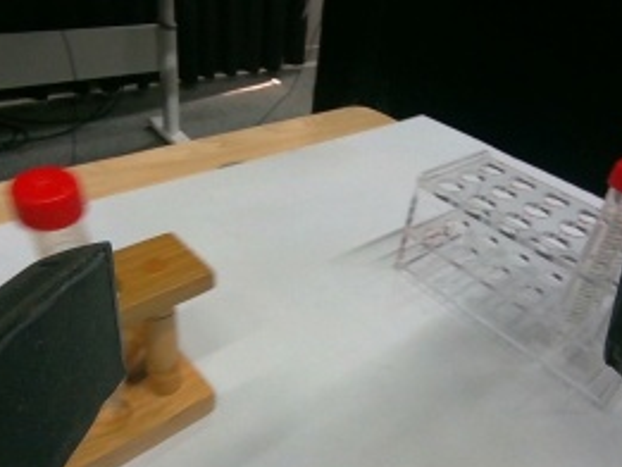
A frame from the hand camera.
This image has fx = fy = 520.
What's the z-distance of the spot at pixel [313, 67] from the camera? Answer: 2.74 meters
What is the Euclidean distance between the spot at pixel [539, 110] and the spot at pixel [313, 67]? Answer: 1.88 meters
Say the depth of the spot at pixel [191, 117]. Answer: 2.05 meters
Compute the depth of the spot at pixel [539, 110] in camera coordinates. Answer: 1.03 meters
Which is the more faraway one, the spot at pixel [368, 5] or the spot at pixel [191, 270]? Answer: the spot at pixel [368, 5]
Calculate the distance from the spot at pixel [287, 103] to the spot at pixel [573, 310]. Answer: 2.11 meters
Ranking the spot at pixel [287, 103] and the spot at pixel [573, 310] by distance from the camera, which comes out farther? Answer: the spot at pixel [287, 103]
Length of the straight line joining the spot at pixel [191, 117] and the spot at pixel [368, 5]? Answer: 0.92 meters
